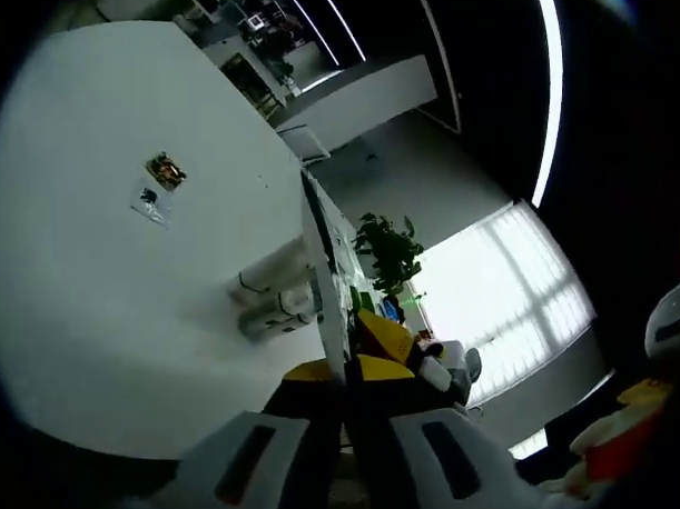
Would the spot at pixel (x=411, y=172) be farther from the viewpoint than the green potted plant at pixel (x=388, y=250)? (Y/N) Y
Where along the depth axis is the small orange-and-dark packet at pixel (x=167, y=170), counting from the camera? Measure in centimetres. 27.7 centimetres
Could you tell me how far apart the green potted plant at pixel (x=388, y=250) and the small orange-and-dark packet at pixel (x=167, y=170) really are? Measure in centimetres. 85.7 centimetres
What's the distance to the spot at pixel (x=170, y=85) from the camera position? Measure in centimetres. 33.1 centimetres
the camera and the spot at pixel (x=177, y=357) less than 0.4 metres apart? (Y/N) Y
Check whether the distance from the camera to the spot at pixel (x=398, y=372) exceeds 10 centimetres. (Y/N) N
